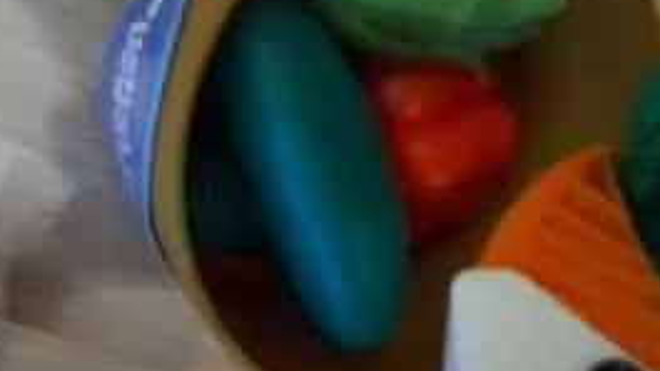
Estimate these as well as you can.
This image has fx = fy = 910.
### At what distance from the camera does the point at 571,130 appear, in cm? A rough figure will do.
approx. 26 cm

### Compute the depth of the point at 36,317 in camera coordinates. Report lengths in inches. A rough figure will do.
approx. 11 in

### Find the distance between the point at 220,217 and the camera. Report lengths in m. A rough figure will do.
approx. 0.21 m

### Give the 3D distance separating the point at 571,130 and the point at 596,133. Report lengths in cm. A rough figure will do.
approx. 1 cm

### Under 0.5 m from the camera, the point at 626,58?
yes

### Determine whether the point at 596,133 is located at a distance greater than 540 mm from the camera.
no

